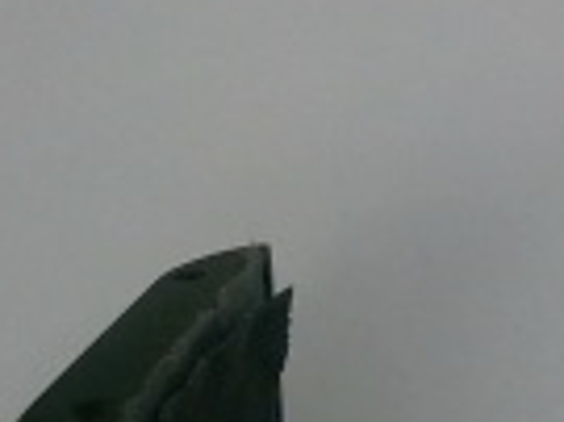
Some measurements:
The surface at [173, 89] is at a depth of 214 millimetres.
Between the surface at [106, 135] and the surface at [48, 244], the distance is 28 millimetres.
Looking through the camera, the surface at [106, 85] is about 218 millimetres away.
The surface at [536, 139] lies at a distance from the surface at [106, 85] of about 96 millimetres.
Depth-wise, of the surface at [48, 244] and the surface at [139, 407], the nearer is the surface at [139, 407].
